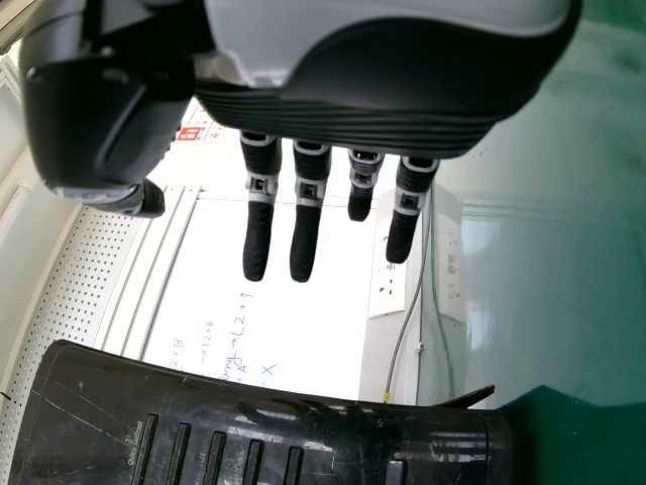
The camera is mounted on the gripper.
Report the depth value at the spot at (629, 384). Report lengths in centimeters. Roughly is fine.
The depth is 9 cm.

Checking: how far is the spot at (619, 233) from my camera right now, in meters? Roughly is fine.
The depth is 0.11 m.

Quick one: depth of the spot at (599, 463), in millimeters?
Approximately 91 mm.

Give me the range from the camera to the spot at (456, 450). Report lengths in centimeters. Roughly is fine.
It's about 15 cm away.

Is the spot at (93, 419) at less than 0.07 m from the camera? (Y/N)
N

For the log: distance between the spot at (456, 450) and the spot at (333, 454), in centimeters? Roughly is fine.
Somewhere around 6 cm.

